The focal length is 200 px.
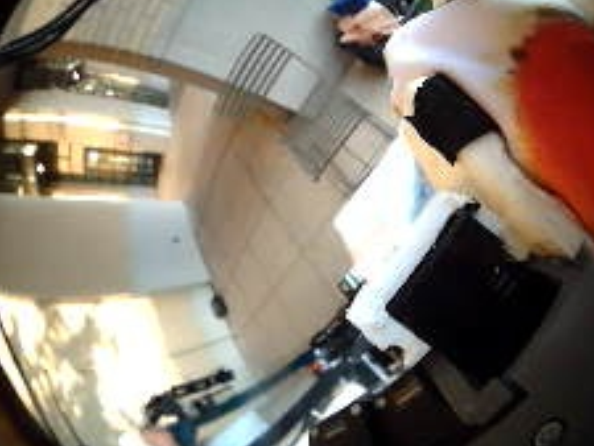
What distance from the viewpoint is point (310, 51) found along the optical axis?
40.15 inches

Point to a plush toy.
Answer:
(568, 122)

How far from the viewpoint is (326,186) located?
1486 mm

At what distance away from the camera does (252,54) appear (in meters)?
0.806

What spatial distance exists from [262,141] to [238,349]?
2934 mm

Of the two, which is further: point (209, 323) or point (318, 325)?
point (209, 323)

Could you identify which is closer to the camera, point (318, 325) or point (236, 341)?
point (318, 325)

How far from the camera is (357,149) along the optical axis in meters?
1.269

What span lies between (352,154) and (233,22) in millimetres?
1101

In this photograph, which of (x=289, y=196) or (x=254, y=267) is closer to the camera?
(x=289, y=196)

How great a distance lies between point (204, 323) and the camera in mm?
2826

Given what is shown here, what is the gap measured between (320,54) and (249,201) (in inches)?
63.56

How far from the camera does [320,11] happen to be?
820 mm

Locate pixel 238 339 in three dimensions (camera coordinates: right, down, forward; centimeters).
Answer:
(-87.5, 169.6, 272.8)

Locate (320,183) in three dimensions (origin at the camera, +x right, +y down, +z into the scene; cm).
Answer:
(17.9, -30.3, 151.9)

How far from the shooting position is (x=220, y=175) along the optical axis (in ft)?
9.023

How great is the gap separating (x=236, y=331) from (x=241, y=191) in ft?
6.546

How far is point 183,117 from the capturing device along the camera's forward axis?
4353 millimetres
